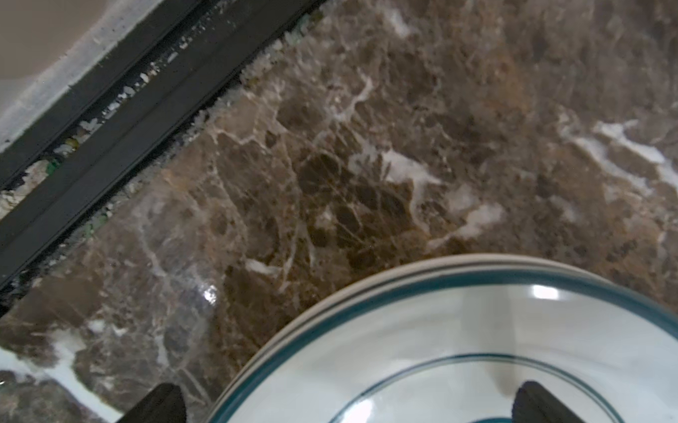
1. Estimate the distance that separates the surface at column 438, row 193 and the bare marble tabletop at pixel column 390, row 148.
0.021 m
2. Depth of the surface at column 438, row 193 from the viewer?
0.109 m
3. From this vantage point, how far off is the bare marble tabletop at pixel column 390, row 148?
0.107 m
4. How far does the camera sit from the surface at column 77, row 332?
0.114 m
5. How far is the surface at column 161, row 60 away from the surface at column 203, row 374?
0.100 m
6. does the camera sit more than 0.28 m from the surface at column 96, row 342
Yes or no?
no
